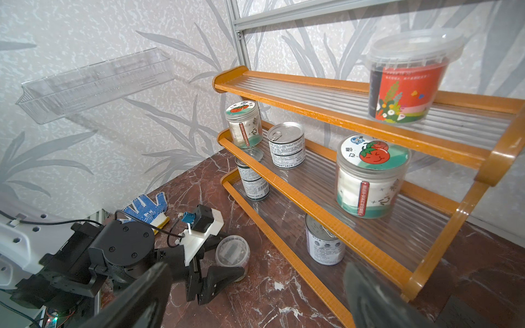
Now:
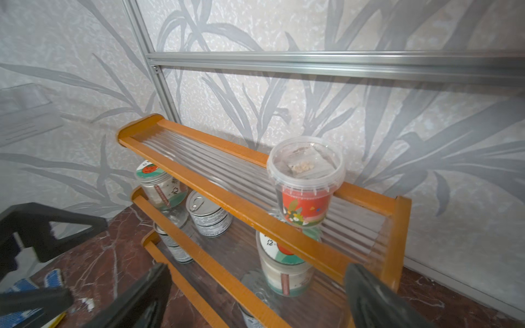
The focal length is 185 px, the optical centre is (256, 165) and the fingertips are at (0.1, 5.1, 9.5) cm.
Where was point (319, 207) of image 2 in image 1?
[423, 91]
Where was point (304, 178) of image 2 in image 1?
[413, 51]
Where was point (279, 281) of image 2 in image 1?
[356, 194]
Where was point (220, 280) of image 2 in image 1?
[294, 197]
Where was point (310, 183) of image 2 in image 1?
[419, 53]
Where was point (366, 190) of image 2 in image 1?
[480, 96]
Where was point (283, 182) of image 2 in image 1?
[386, 60]
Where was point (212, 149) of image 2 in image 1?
[294, 85]
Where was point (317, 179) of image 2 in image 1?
[429, 48]
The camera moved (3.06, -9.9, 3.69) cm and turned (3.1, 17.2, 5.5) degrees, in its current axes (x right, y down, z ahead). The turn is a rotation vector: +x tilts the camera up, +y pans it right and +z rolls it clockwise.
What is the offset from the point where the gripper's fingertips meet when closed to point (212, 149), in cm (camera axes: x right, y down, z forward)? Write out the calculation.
In image 1: (294, 85)
Lens distortion: small, but non-square pixels can throw off triangulation
Estimated depth ≈ 32.5 cm
Right of the camera ≈ -7.8 cm
Down from the camera ≈ -2.6 cm
Offset = (right, down, depth) - fingertips = (-7.8, -2.6, 32.5) - (0.1, 5.1, 9.5) = (-7.9, -7.7, 23.0) cm
Between the fingers? no
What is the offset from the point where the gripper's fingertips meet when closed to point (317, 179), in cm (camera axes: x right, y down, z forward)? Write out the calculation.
In image 1: (429, 48)
Lens distortion: small, but non-square pixels can throw off triangulation
Estimated depth ≈ 14.9 cm
Right of the camera = (x - centre x) * depth / focal length = (317 - 256) * 14.9 / 185 = 4.9 cm
Down from the camera = (y - centre y) * depth / focal length = (179 - 165) * 14.9 / 185 = 1.1 cm
Offset = (right, down, depth) - fingertips = (4.9, 1.1, 14.9) - (0.1, 5.1, 9.5) = (4.8, -4.0, 5.4) cm
Between the fingers? no
